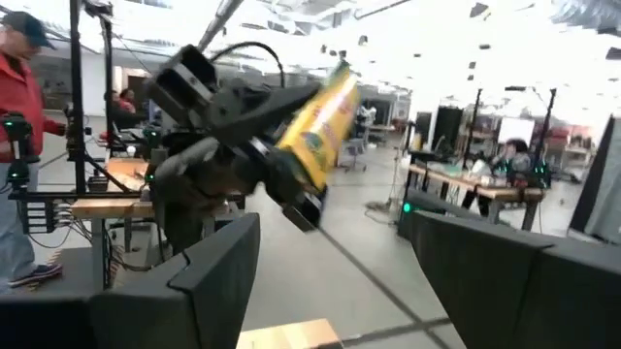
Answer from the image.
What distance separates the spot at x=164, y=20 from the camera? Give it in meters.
4.46 m
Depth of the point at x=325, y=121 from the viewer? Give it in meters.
0.19 m
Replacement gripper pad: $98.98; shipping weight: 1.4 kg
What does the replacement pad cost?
$98.98
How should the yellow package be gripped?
Gently but firmly, without crushing it.
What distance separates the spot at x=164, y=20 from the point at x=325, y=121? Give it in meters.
5.19 m
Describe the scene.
A black robotic arm holds up a yellow package in a large, bright indoor workspace. Black gripper fingers frame the lower part of the view. People are at or near workbenches with black frames in the background.
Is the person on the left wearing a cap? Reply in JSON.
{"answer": "yes"}
